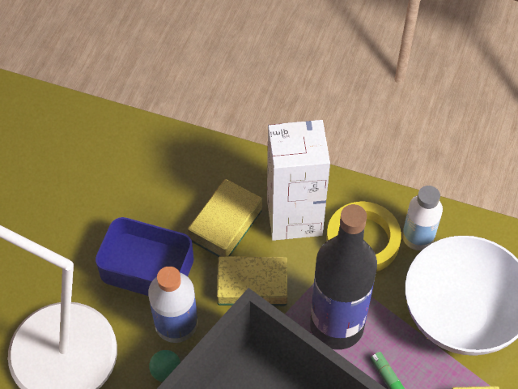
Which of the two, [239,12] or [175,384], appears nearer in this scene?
[175,384]

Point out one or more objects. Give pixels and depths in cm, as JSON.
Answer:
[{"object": "tray", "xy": [141, 254], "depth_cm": 150.3}]

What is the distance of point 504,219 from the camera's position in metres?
1.536

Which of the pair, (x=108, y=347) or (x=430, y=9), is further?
(x=430, y=9)

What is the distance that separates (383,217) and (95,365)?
460mm

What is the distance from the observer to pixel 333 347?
1.422m

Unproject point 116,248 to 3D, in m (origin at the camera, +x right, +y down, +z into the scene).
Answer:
(-0.206, 0.078, 1.508)

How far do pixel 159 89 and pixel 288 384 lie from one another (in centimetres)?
157.5

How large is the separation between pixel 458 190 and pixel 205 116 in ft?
2.294

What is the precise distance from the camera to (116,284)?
1.473m

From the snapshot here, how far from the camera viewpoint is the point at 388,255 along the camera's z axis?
1477 mm

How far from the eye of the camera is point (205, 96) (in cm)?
283.1

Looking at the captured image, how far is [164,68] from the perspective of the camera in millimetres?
2882

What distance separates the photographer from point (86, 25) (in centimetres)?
296.3

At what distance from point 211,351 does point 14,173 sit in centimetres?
46.6

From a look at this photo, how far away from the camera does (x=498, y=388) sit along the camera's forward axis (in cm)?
137.2

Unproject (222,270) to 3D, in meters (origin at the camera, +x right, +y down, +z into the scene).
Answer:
(-0.051, 0.106, 1.459)

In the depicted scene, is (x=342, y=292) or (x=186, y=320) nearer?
(x=342, y=292)
